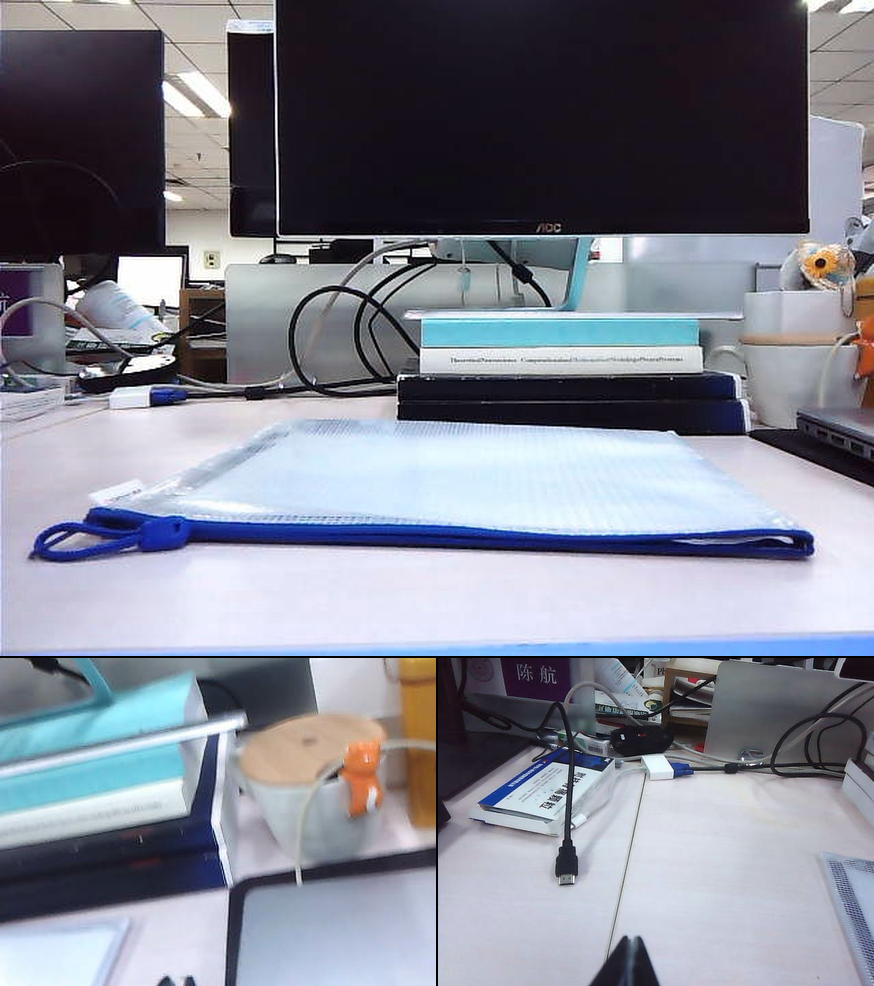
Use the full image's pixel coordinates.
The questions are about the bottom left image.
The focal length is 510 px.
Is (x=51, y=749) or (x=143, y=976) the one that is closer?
(x=143, y=976)

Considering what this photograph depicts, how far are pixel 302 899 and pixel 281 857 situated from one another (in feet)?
0.279

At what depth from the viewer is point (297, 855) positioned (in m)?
0.366

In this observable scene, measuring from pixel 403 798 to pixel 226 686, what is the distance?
10.09 inches

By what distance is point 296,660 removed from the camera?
1.828ft

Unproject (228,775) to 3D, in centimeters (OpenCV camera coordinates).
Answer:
(0.9, -4.0, 43.2)

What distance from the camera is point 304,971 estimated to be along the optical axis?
0.852 ft

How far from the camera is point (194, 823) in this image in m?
0.365

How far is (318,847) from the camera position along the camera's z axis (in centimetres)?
35.7

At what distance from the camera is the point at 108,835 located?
1.252 feet

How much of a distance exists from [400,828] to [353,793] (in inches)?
3.42

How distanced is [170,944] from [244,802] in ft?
0.564

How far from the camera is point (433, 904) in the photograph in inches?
10.80

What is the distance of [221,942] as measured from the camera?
0.330m

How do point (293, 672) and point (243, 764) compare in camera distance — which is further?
point (293, 672)

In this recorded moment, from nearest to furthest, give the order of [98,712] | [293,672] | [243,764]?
1. [243,764]
2. [98,712]
3. [293,672]

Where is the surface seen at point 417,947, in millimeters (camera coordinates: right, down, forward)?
(98, 61, 254)
